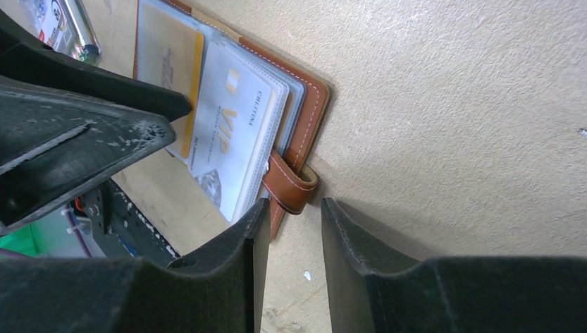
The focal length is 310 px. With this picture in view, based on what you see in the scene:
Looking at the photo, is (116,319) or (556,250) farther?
(556,250)

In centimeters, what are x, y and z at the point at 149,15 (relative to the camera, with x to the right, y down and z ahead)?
(-9.3, -9.7, 19.9)

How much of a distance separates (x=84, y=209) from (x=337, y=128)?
37.7 cm

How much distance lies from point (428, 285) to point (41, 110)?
0.154m

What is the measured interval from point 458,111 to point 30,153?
0.169m

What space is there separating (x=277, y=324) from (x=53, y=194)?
154 mm

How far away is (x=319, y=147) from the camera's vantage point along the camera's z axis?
147 mm

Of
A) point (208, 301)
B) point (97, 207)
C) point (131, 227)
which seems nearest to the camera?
point (208, 301)

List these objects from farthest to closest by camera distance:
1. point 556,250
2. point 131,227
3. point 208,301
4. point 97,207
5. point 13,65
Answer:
point 97,207, point 131,227, point 13,65, point 556,250, point 208,301

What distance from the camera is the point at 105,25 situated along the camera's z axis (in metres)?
0.250

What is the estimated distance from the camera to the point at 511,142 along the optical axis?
0.322 ft

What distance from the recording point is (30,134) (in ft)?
0.422

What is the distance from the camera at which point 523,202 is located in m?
0.100

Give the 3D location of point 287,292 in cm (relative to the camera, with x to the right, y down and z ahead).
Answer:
(-0.4, 8.0, 19.4)

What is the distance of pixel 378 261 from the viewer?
73mm

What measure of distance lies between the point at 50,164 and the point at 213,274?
126 mm

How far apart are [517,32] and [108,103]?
0.506ft

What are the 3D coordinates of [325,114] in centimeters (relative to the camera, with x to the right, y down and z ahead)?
(1.5, -2.4, 14.0)

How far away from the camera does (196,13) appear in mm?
176

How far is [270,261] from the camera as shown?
0.195 metres

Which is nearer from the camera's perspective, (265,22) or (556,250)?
(556,250)

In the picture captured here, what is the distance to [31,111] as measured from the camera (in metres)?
0.125

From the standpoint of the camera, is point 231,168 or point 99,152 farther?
point 231,168
